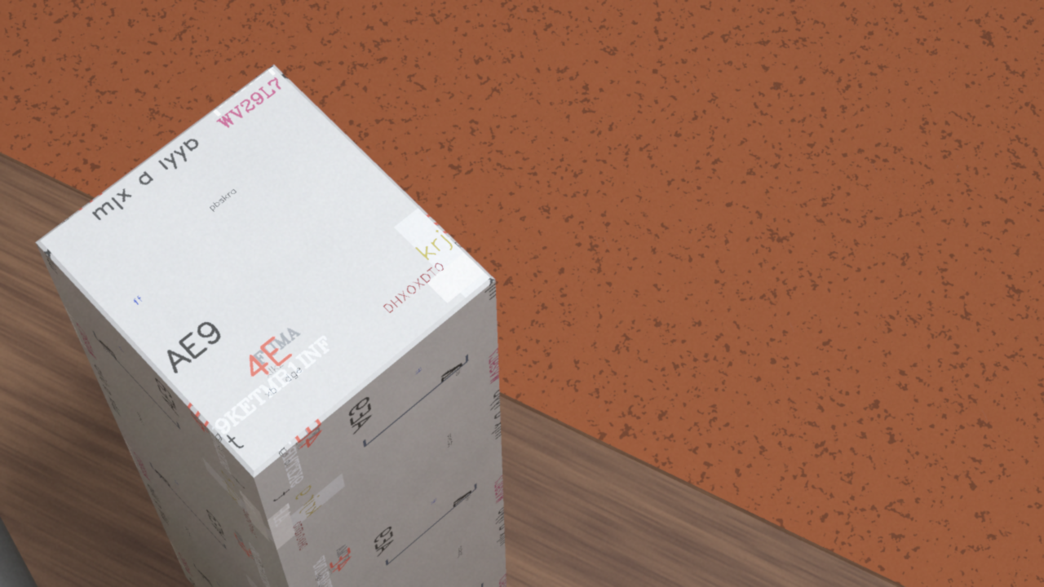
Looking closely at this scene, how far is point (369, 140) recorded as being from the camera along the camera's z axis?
5.624 feet

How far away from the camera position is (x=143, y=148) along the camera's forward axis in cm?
171.2

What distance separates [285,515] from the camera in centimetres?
43.7

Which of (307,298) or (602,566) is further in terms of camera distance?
(602,566)

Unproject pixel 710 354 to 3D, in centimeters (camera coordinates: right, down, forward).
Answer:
(14.5, 4.7, 162.8)

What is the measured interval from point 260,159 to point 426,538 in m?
0.12

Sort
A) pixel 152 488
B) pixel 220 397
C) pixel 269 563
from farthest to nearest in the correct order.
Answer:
pixel 152 488, pixel 269 563, pixel 220 397

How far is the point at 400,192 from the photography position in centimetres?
43.8

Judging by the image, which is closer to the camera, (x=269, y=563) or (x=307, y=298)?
(x=307, y=298)

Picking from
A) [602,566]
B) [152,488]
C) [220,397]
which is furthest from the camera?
[602,566]

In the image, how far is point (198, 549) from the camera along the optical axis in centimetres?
55.5

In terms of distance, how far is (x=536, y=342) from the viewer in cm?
163.3

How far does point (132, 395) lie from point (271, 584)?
0.06 metres

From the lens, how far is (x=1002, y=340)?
1.63m

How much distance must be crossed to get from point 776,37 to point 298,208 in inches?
53.53

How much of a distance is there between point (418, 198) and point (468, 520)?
3.833 feet

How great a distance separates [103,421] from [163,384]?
0.755ft

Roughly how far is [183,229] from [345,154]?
0.04 metres

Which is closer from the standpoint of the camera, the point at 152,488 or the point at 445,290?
the point at 445,290

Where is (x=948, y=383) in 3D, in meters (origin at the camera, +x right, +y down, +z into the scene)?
(0.326, 0.069, 1.615)

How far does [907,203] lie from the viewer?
5.531 feet

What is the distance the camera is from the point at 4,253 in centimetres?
67.1

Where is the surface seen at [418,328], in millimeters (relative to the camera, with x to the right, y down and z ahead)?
(-21, 7, 424)
